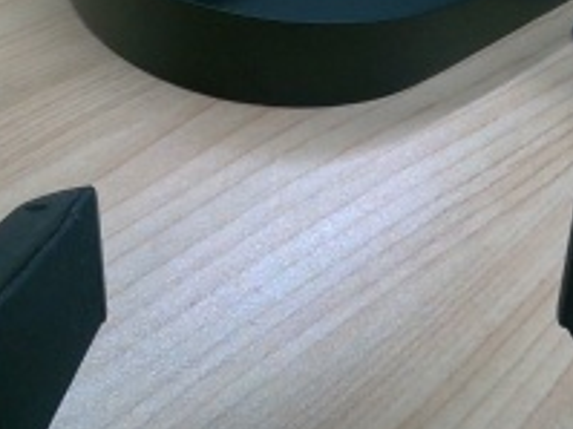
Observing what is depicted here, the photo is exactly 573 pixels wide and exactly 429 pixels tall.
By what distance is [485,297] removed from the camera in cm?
15.1

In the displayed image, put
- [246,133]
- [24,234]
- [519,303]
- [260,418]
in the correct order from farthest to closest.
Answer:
[246,133] > [519,303] > [260,418] > [24,234]

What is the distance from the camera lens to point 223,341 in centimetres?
13.8

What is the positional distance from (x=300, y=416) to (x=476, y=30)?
128 mm

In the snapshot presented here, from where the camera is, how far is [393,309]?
0.481 ft

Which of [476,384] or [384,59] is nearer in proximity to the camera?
[476,384]

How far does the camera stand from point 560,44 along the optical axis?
0.690 feet

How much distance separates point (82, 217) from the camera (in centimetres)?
9.0

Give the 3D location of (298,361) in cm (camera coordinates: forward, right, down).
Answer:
(13.7, 0.2, 3.2)

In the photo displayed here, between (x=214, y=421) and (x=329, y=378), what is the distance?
0.085ft

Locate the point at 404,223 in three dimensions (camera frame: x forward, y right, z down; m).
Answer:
(0.161, 0.030, 0.002)

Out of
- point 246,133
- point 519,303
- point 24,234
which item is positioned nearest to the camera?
point 24,234

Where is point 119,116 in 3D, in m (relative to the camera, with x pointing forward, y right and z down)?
(0.172, -0.047, -0.027)

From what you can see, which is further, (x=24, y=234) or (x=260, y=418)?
(x=260, y=418)

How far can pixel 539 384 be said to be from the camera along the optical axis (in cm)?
14.0

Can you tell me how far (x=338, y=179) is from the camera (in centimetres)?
16.7

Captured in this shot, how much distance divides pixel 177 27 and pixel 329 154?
53 millimetres

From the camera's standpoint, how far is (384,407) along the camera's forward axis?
13.3cm

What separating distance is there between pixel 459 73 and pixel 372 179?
0.181ft

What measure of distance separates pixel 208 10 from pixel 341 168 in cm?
5.4

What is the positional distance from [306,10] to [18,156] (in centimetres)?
10.2

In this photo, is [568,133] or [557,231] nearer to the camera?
[557,231]

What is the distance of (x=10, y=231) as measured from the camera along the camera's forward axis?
0.082m
